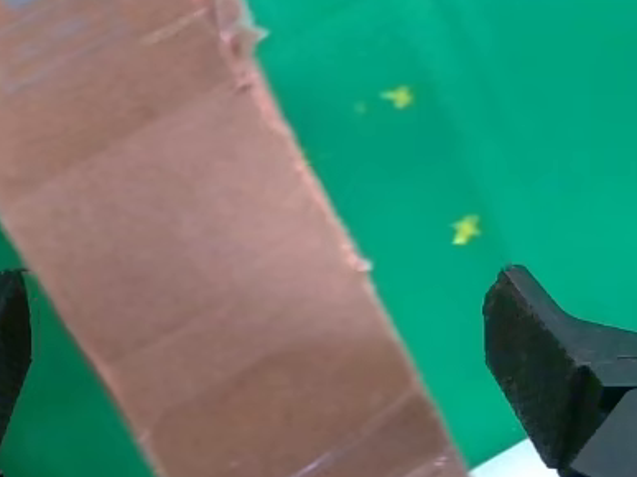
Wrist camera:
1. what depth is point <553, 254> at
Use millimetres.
436
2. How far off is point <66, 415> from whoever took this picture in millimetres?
368
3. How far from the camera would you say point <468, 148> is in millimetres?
406
